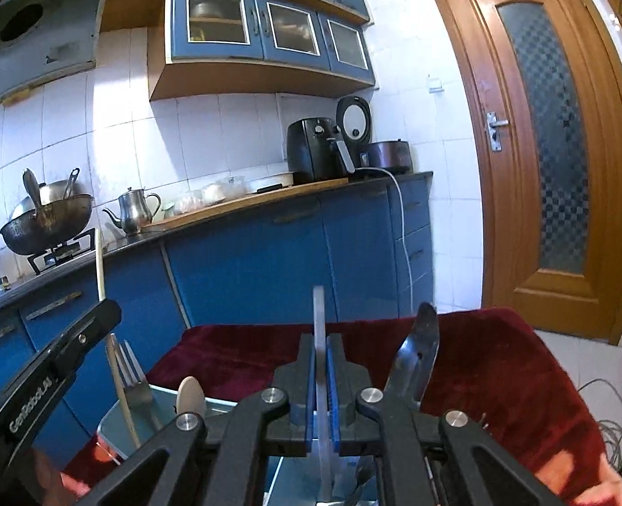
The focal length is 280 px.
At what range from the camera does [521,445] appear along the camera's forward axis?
0.462 feet

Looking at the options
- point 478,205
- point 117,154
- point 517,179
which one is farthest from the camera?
point 478,205

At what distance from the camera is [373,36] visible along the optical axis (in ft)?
3.890

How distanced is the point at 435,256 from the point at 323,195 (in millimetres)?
875

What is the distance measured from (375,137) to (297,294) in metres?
1.084

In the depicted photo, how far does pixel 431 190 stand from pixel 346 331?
45.71 inches

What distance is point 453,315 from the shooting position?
1.217 ft

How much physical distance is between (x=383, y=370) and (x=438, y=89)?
4.393 ft

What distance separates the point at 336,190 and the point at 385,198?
0.289 meters

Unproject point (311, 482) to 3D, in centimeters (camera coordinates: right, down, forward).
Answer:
(-0.1, 16.0, 14.5)

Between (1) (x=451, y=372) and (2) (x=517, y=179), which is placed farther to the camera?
(2) (x=517, y=179)

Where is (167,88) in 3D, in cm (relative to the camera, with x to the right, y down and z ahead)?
(-54.6, -63.8, 81.7)

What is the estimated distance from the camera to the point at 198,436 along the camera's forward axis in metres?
0.059

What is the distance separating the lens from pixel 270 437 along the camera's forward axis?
0.064 meters

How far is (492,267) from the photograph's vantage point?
113.7 centimetres

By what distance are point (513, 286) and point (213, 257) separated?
1296 millimetres

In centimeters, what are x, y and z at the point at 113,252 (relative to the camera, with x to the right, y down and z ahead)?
(-38.8, -0.8, 44.2)

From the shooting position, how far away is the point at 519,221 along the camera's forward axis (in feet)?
3.218

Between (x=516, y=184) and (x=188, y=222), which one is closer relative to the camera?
(x=188, y=222)

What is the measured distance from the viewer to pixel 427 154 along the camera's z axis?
125.9cm

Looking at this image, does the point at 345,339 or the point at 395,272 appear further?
the point at 395,272

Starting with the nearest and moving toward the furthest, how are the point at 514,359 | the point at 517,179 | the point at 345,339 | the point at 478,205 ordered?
the point at 514,359, the point at 345,339, the point at 517,179, the point at 478,205

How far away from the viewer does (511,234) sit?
1.027 meters
